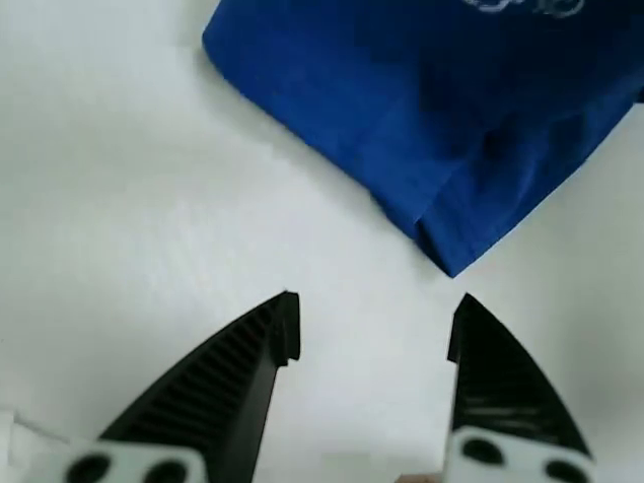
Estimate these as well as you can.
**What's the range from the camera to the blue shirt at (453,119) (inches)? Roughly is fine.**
approx. 8 in

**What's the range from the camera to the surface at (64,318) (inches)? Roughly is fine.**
approx. 9 in

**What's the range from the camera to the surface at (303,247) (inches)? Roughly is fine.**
approx. 8 in

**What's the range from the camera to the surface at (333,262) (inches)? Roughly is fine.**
approx. 8 in

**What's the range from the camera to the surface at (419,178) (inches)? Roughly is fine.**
approx. 8 in

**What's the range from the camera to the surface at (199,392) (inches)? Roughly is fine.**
approx. 4 in

